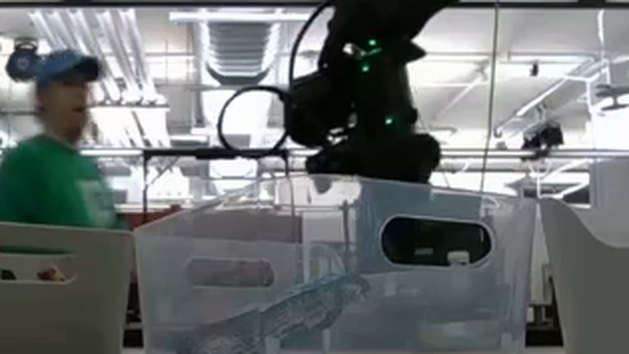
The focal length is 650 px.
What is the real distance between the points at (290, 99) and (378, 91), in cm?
10.5
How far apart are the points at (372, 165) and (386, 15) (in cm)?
17.2
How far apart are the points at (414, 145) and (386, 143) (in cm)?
2.3
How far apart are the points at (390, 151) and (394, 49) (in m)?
0.138
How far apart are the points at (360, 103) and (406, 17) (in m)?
0.093
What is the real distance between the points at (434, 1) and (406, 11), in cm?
2.8
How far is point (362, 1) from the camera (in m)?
0.639
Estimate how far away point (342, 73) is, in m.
0.674
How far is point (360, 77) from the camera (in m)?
0.646
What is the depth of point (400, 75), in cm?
63.8
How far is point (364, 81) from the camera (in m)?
0.641
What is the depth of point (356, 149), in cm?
62.7
